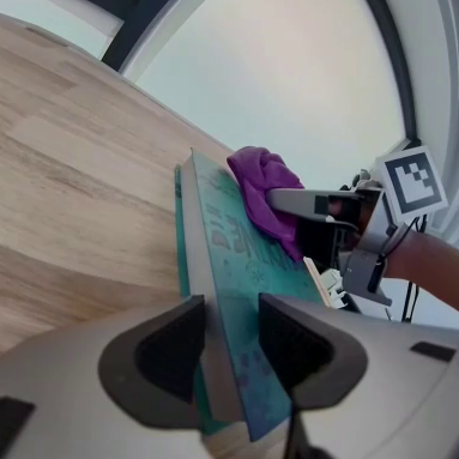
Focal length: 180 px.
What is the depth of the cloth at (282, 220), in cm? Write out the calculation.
True size ≈ 15.2 cm
Edge pixels: (254, 147), (298, 262)
Apparent size = sqrt((298 - 254)^2 + (262 - 147)^2) = 123 px
Distance = focal length * true size / apparent size = 180 * 15.2 / 123 = 22.2 cm
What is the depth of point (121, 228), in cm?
11.7
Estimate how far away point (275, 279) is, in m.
0.15
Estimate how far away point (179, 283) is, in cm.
12.6
